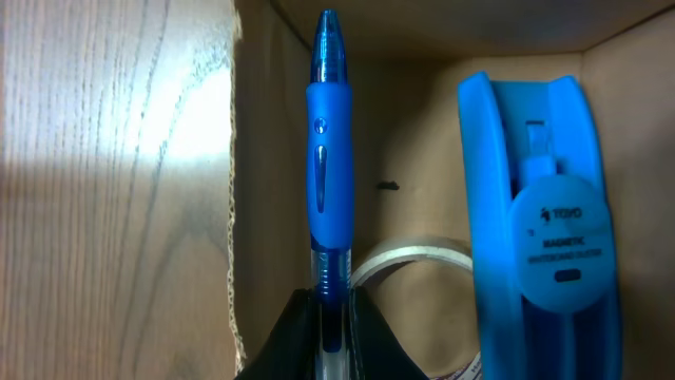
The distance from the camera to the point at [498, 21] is 5 inches.
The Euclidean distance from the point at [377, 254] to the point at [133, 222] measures 6 inches.
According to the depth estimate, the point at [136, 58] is 8 inches from the camera.
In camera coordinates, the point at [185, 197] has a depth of 8 inches.
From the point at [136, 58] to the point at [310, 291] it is 7 inches.
